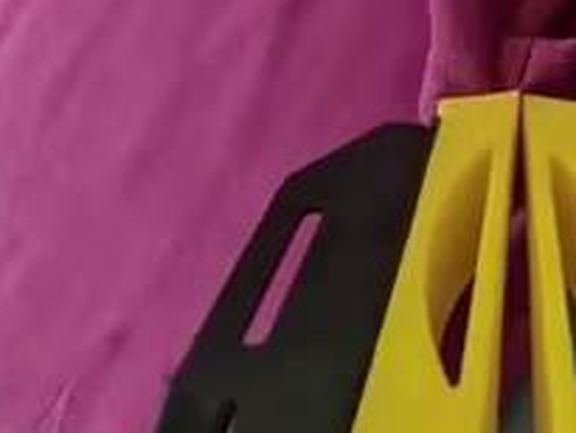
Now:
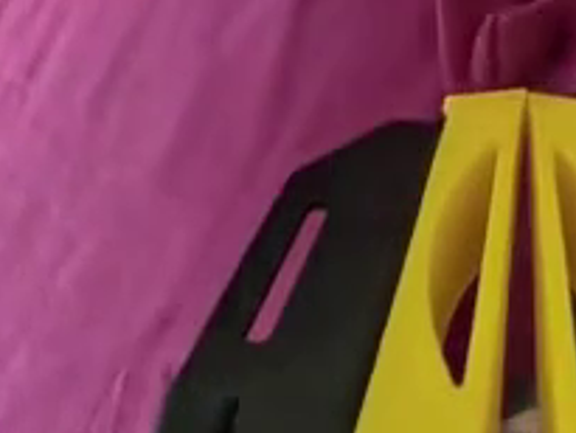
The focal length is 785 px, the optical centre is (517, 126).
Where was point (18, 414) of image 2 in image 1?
out of view
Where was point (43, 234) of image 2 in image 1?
out of view
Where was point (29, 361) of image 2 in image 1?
out of view
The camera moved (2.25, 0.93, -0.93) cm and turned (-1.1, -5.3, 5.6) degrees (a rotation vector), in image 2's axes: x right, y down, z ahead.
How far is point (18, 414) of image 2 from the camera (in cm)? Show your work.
Match in image 1: out of view, so can't triangulate
Depth ≈ 27.1 cm
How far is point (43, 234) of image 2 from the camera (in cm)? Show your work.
Match in image 1: out of view, so can't triangulate
Depth ≈ 30.8 cm
